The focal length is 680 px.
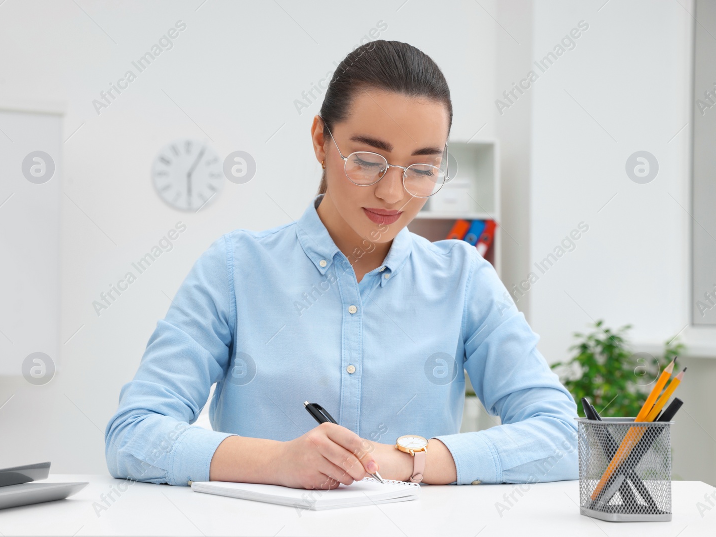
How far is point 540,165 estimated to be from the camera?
11.4ft

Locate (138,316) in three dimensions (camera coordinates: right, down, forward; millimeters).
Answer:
(-1059, 231, 3255)

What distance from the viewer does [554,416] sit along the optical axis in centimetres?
115

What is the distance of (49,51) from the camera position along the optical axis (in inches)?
125

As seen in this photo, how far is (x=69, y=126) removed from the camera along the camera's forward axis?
10.5ft

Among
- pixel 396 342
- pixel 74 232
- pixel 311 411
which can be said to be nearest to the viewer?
pixel 311 411

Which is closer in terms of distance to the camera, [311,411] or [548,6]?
[311,411]

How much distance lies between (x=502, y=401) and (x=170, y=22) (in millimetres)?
2813

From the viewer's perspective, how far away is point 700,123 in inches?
136

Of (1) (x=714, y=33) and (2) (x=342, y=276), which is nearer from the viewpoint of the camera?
(2) (x=342, y=276)

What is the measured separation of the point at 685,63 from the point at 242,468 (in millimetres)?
3448

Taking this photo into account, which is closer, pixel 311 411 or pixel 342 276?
pixel 311 411

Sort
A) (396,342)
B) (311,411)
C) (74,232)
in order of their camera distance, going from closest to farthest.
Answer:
(311,411)
(396,342)
(74,232)

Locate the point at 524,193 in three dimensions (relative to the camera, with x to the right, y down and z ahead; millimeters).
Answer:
(856, -390, 3531)

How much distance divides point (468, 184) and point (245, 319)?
247 cm

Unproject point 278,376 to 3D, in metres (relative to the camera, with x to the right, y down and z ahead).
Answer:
(-0.14, 0.20, 1.23)

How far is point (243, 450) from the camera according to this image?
3.31ft

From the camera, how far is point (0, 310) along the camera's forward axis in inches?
110

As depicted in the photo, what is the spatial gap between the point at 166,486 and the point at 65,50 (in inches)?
111

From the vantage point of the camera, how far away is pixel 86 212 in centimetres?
321

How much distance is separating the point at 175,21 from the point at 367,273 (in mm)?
2528

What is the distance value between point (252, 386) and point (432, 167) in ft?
1.70

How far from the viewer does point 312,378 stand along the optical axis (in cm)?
123
